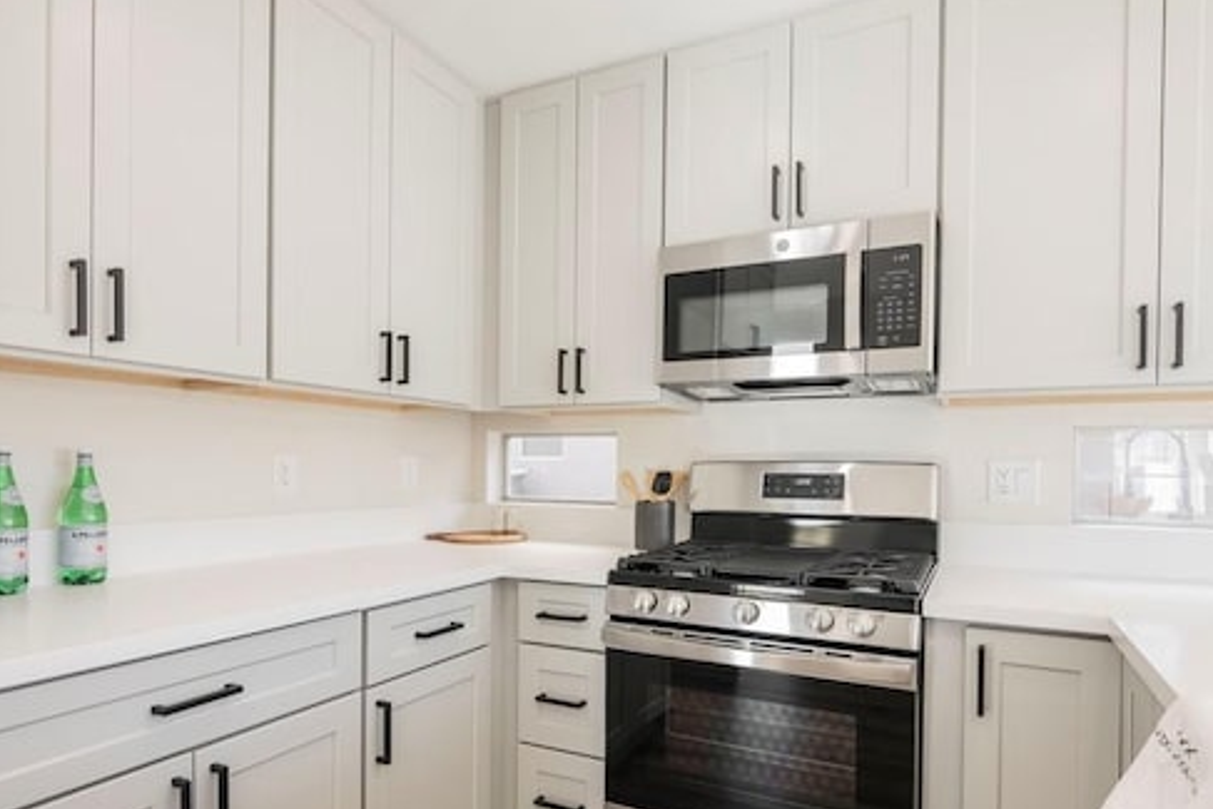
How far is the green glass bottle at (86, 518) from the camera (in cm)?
158.3
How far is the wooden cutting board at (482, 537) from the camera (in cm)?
253.9
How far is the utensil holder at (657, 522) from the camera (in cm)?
227.1
